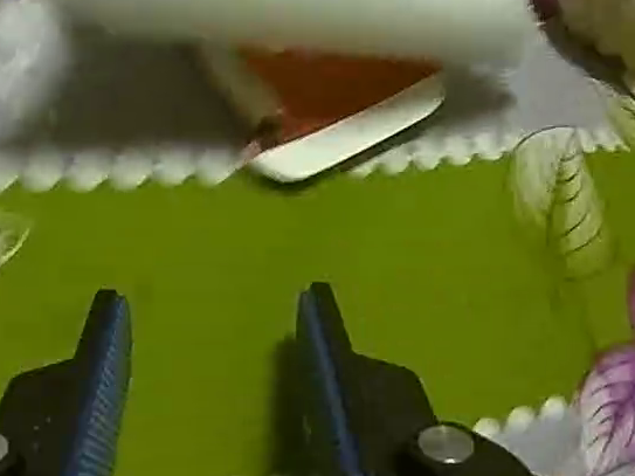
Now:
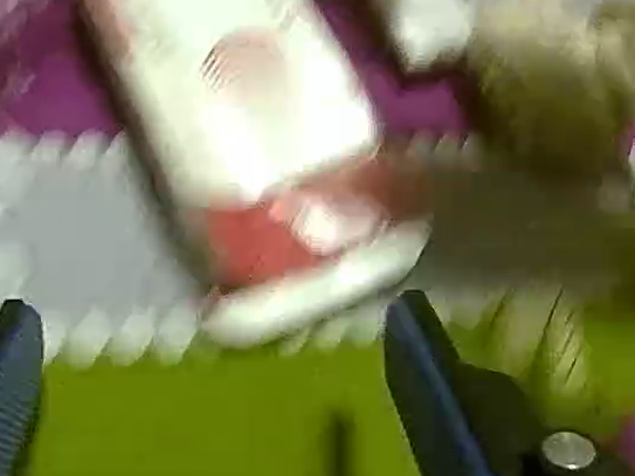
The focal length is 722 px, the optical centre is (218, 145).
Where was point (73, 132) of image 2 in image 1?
out of view
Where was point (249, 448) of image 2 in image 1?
[293, 278]
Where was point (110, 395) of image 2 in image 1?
[153, 228]
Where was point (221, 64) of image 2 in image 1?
moved
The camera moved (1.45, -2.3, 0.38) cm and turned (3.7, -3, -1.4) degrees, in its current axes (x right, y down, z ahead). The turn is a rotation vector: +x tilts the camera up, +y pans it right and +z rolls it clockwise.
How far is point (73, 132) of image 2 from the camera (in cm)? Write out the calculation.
In image 1: out of view, so can't triangulate
Depth ~ 16.0 cm
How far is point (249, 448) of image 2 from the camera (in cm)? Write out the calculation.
In image 1: (293, 278)
Lens distortion: too large to triangulate
Depth ~ 12.7 cm
